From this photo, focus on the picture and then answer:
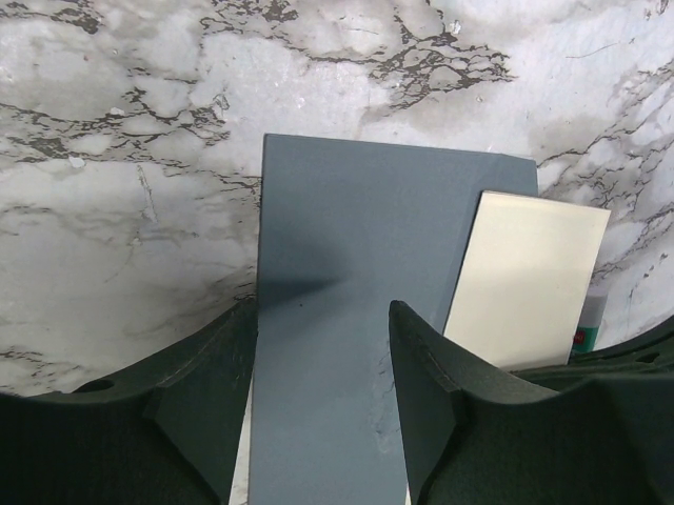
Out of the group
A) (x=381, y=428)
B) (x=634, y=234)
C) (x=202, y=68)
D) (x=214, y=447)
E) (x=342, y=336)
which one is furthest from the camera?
(x=634, y=234)

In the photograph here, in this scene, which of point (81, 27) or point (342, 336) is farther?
point (342, 336)

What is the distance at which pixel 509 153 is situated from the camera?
18.7 centimetres

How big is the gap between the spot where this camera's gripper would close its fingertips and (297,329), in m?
0.022

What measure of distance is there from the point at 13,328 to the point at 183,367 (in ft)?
0.233

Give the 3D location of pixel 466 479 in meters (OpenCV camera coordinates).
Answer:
(0.020, 0.035, 0.064)

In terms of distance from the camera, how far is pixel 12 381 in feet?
0.406

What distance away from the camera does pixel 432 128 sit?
0.164 metres

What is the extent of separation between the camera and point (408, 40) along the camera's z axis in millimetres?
147

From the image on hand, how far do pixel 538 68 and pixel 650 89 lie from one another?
9.0 cm

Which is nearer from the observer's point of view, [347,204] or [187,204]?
[187,204]

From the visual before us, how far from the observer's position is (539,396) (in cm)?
7.0

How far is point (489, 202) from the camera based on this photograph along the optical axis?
18.8 centimetres

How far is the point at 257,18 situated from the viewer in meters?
0.122

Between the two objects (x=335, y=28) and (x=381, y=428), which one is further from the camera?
(x=381, y=428)

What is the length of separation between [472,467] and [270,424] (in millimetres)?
131

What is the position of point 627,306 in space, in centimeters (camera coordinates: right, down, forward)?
(20.3, 3.5, 29.0)

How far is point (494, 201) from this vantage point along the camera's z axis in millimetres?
189

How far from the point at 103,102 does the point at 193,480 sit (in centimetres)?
9.9

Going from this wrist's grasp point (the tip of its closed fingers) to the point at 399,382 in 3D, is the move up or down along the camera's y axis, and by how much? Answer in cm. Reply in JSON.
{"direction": "down", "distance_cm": 1.7}

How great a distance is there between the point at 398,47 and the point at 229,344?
0.380 feet

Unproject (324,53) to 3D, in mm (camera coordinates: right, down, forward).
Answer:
(-5, -67, 135)

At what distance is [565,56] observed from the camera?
0.184m

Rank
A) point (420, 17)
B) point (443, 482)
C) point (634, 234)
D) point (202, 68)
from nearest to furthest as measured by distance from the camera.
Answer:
1. point (443, 482)
2. point (202, 68)
3. point (420, 17)
4. point (634, 234)

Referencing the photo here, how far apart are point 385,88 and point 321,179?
0.040 m

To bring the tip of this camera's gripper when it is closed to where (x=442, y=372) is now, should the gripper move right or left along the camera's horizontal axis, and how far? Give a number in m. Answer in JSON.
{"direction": "right", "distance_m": 0.027}

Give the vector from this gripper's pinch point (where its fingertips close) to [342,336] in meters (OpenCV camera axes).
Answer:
(0.008, 0.015, 0.028)
